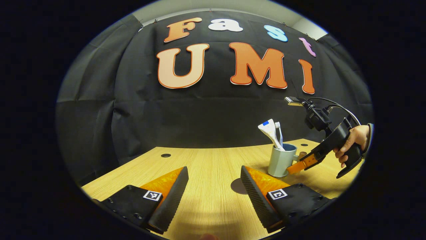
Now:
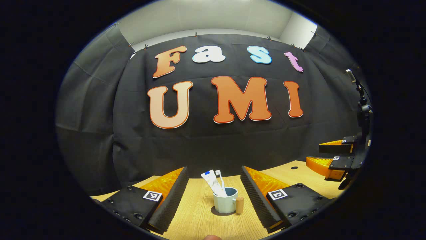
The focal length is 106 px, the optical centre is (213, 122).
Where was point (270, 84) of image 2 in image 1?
[286, 58]
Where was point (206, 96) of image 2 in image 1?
[223, 58]
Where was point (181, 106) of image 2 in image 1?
[195, 65]
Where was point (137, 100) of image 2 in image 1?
[144, 63]
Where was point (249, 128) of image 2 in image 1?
[266, 94]
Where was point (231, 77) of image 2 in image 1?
[249, 44]
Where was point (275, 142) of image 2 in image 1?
[288, 114]
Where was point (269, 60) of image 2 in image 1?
[285, 39]
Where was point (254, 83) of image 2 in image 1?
[272, 54]
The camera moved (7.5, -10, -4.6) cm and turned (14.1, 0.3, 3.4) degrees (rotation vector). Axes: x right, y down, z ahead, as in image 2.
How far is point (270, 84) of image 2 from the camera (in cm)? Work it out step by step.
Match in image 1: (286, 58)
Lens distortion: too large to triangulate
Depth ≈ 63.4 cm
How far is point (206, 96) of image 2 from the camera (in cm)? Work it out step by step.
Match in image 1: (223, 58)
Lens distortion: too large to triangulate
Depth ≈ 62.9 cm
